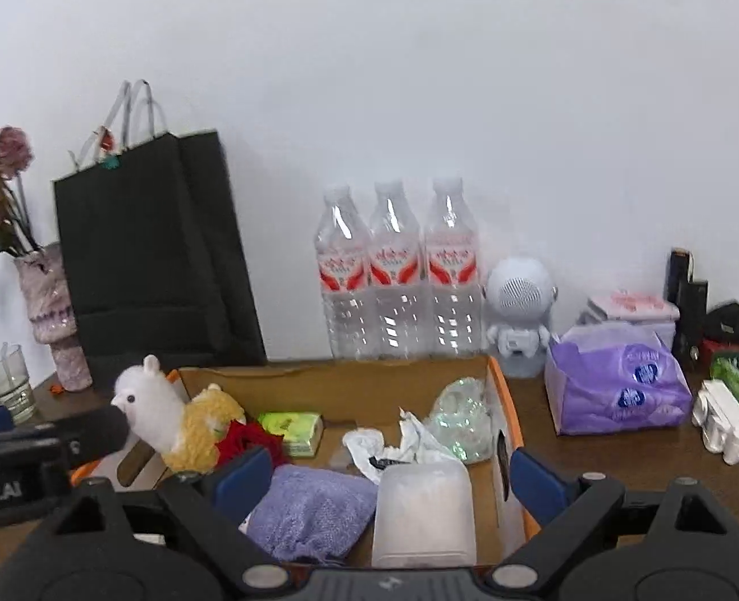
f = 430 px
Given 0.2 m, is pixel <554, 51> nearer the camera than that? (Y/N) N
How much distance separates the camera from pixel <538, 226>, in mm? roughly 472 mm
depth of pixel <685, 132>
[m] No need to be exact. roughly 0.39 m
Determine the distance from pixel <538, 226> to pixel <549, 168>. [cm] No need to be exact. roughly 7 cm
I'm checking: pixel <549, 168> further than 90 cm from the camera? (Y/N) N
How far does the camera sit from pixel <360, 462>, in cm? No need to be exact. roughly 31 cm
